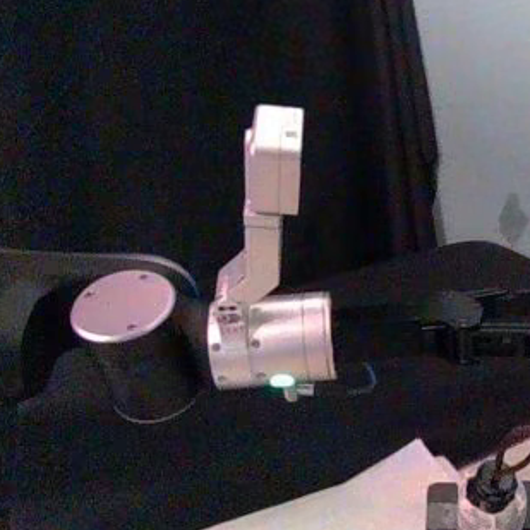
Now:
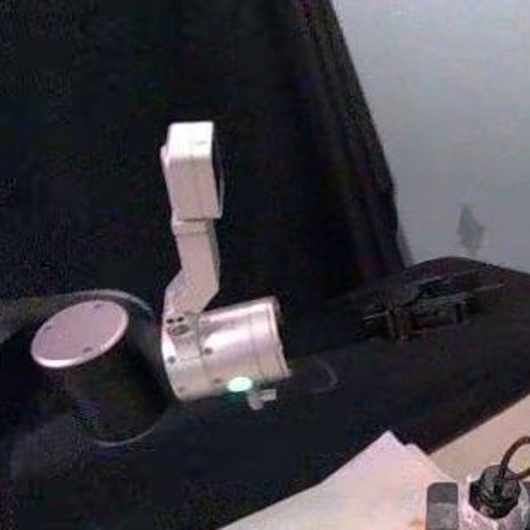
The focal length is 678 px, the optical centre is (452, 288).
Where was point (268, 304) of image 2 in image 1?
[323, 301]
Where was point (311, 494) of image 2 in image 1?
[334, 496]
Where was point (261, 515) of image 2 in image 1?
[280, 509]
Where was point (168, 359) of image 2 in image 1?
[213, 346]
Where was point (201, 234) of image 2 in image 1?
[272, 228]
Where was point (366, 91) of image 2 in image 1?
[426, 56]
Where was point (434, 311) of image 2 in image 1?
[499, 338]
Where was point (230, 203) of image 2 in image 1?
hidden
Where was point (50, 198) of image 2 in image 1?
[88, 122]
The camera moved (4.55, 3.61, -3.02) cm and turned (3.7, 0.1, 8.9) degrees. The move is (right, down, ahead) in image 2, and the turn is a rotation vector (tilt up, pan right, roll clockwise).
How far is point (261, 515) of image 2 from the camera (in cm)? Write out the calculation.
In image 1: (280, 509)
Lens distortion: small
Without the rotation = (280, 509) rotated by (-3.7, -0.1, -8.9) degrees = (315, 583)
Shift in y = 583 - 515 = 68 px
Pixels from centre = 583 - 288 = 295 px
Depth = (focal length · move down - pixels from centre · move ahead) / shift = (678 · 3.61 - 295 · (-3.02)) / 68 = (2447.58 - (-890.9)) / 68 = 3338.48 / 68 = 49.1 cm
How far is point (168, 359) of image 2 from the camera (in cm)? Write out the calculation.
In image 1: (213, 346)
Lens distortion: small
Without the rotation = (213, 346) rotated by (-3.7, -0.1, -8.9) degrees = (225, 427)
Shift in y = 427 - 359 = 68 px
Pixels from centre = 427 - 288 = 139 px
Depth = (focal length · move down - pixels from centre · move ahead) / shift = (678 · 3.61 - 139 · (-3.02)) / 68 = (2447.58 - (-419.78)) / 68 = 2867.36 / 68 = 42.2 cm
